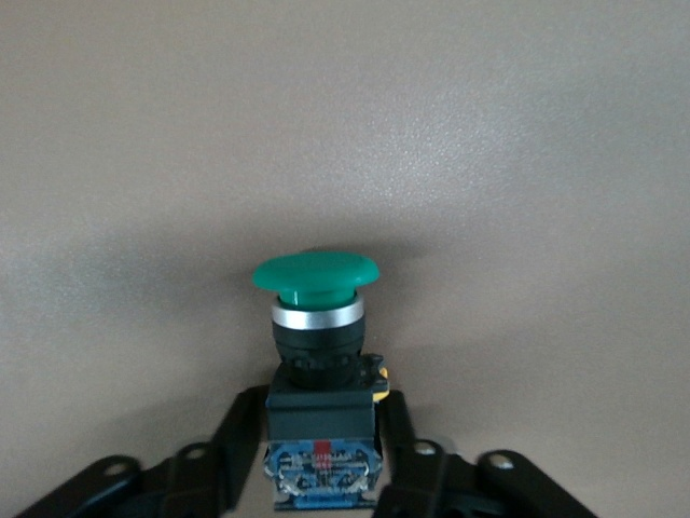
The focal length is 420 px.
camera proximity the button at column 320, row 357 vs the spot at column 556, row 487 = spot at column 556, row 487
